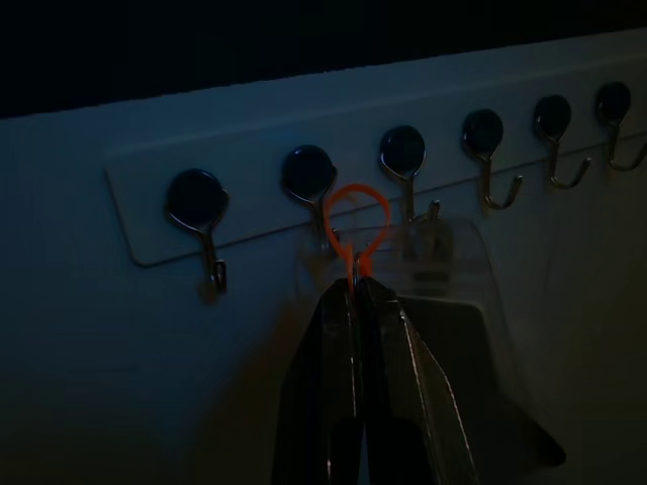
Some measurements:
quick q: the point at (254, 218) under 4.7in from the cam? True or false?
False
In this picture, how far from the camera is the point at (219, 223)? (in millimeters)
Approximately 157mm
